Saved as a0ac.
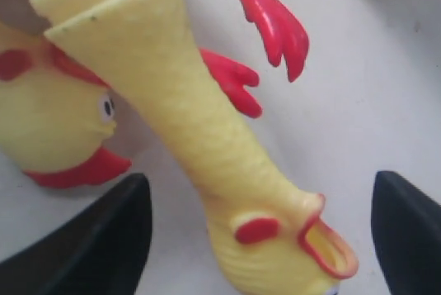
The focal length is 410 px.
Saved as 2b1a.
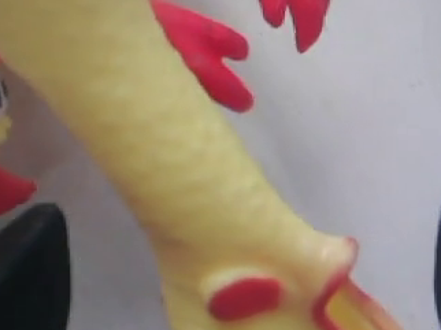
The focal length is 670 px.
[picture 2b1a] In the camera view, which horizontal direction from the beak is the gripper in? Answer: left
